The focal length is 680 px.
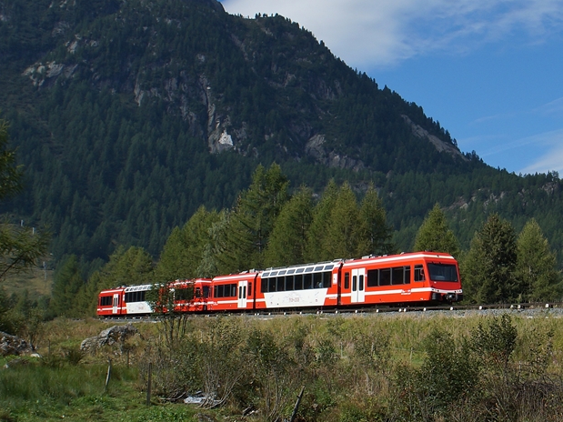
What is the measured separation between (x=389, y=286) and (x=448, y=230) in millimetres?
30752

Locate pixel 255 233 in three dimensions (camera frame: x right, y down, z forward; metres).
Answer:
(-2.60, 2.37, 72.52)

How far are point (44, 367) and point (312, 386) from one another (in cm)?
990

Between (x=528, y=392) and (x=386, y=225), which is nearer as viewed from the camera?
(x=528, y=392)

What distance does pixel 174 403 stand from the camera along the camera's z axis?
2300 cm

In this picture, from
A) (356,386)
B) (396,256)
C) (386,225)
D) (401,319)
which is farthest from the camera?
(386,225)

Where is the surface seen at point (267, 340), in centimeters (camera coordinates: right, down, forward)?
(-43, 449, 2380)

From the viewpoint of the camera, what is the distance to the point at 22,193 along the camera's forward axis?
3425cm

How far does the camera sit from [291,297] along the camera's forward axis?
45442 mm

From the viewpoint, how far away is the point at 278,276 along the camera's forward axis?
1863 inches

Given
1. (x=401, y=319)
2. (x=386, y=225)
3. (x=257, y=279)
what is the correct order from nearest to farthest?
1. (x=401, y=319)
2. (x=257, y=279)
3. (x=386, y=225)

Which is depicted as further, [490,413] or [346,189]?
[346,189]

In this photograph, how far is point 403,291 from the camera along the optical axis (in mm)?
36944

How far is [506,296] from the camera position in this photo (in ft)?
174

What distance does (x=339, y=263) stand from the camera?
42.0 meters

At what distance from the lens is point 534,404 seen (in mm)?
16705

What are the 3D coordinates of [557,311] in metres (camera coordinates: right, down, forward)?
(11.22, 4.11, 26.65)

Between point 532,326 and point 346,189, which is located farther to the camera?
point 346,189

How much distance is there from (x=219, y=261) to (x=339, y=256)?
16930 mm

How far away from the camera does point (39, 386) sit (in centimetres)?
2152

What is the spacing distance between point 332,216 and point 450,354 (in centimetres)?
4536

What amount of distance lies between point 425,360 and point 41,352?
2175 cm

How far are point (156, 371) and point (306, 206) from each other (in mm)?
43126
